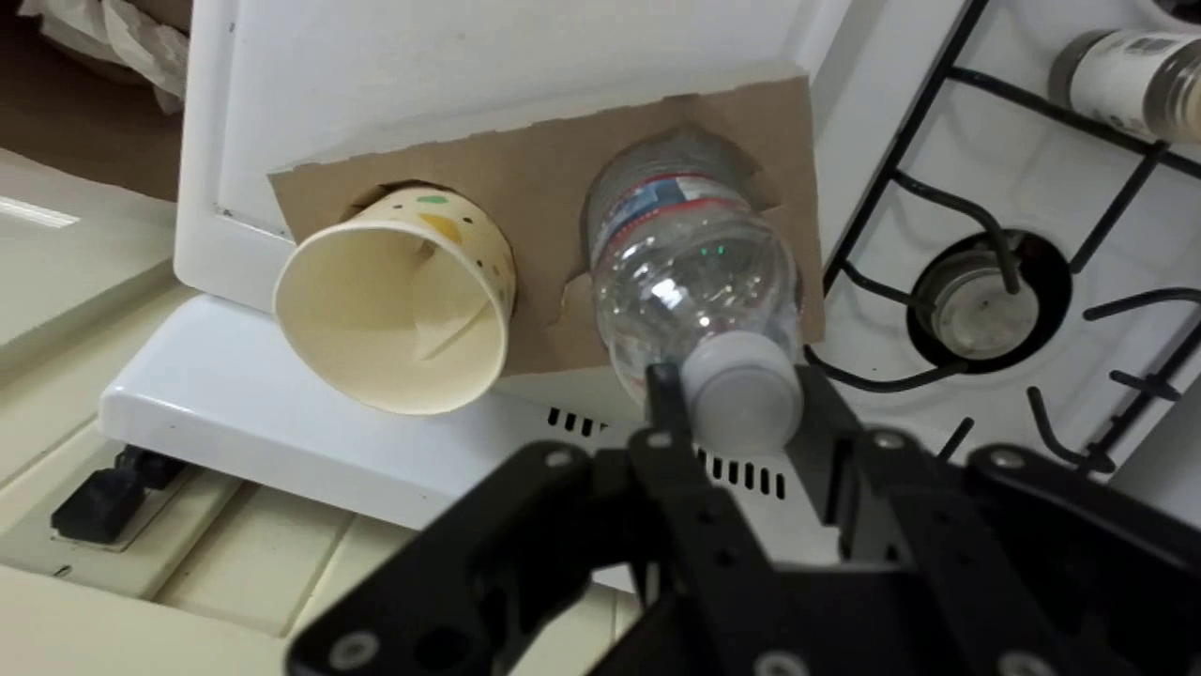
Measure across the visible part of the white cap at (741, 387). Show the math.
Real span ≈ 2.9 cm
Edge pixels: (729, 333), (756, 455)
Apparent span = √((756 - 729)² + (455 - 333)²) = 125 px
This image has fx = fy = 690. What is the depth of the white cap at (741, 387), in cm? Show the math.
Depth = focal length × real span / apparent span = 690 × 2.9 / 125 = 16.0 cm
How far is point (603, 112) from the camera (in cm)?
24.3
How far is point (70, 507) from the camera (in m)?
0.33
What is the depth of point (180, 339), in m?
0.38
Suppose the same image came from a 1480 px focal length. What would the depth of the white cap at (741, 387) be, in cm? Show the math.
Depth = focal length × real span / apparent span = 1480 × 2.9 / 125 = 34.3 cm
